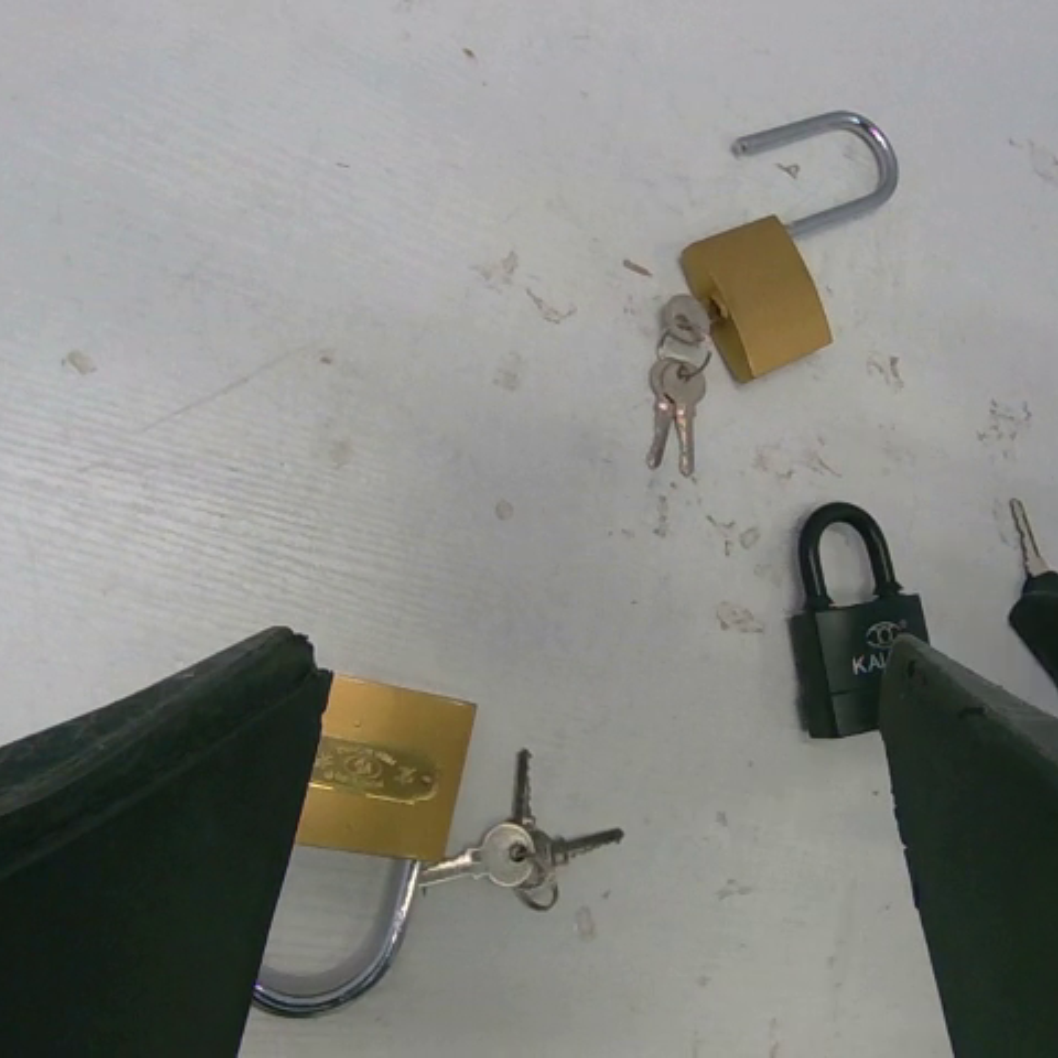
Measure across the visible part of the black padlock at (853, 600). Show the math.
True size ~ 8.8 cm
Endpoints: (839, 502), (871, 727)
Size in the image = sqrt((871 - 839)**2 + (727 - 502)**2) = 227 px
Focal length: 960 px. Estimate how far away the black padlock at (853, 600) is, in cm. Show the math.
Depth = focal length * true size / size in the image = 960 * 8.8 / 227 = 37.2 cm
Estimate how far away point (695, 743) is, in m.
0.352
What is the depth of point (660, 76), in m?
0.381
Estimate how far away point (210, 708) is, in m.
0.111
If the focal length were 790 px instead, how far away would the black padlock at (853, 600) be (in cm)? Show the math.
Depth = focal length * true size / size in the image = 790 * 8.8 / 227 = 30.6 cm
